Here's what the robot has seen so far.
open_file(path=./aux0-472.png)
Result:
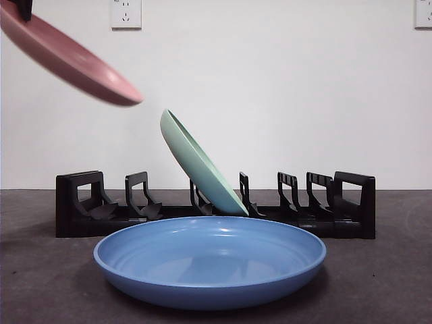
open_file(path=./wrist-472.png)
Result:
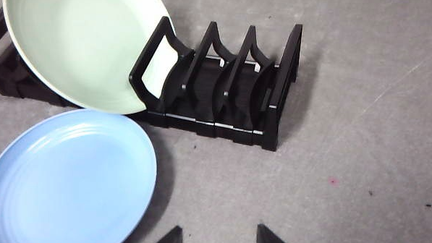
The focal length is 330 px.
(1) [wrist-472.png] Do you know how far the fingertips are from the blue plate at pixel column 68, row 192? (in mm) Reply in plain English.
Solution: Close to 297 millimeters.
